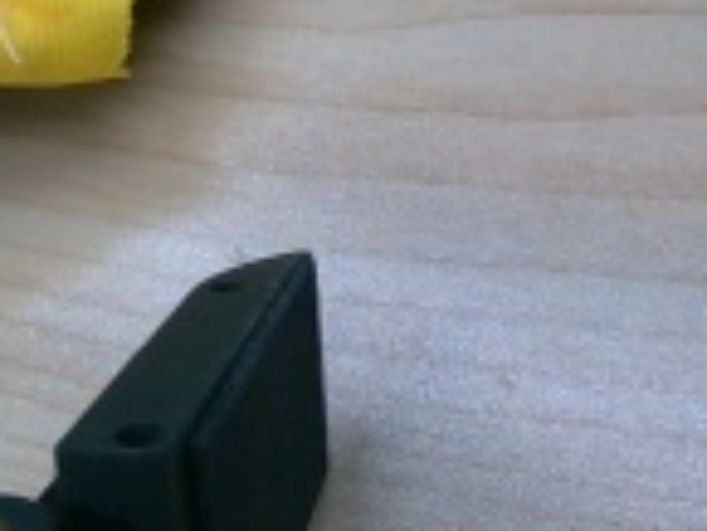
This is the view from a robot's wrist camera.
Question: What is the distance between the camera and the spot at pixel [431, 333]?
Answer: about 11.5 centimeters

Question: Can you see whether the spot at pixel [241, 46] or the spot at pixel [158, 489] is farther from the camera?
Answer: the spot at pixel [241, 46]

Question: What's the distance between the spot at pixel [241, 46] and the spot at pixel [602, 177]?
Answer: about 4.9 centimeters

